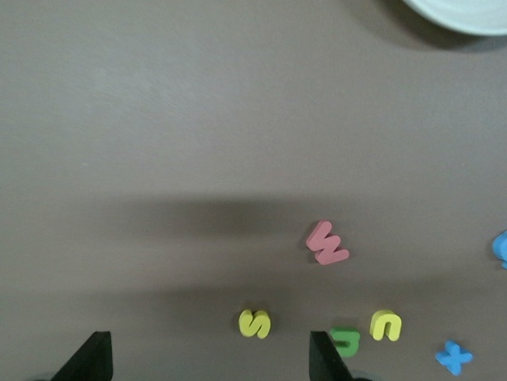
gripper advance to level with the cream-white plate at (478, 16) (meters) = 0.086
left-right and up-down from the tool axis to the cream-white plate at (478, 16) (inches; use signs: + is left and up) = [-7.2, 7.5]
